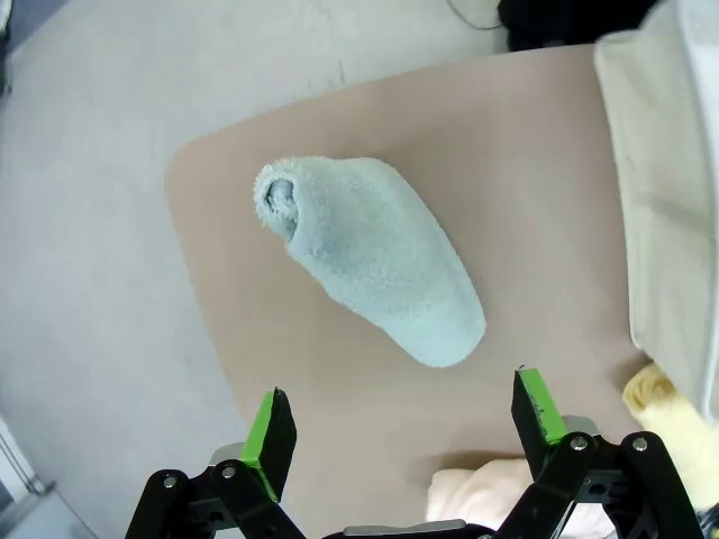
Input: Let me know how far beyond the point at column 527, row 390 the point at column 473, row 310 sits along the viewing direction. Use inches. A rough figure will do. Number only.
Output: 8
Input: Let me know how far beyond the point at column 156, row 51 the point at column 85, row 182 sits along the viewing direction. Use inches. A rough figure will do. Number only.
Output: 8
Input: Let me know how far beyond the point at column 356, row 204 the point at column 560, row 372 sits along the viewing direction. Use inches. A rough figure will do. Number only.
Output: 7
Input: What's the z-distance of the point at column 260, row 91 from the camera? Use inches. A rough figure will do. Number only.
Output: 46
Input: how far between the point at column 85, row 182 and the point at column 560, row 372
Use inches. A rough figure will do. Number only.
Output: 69
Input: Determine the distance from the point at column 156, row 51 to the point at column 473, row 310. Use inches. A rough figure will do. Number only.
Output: 57
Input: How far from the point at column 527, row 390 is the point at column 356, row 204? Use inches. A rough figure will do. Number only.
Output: 4
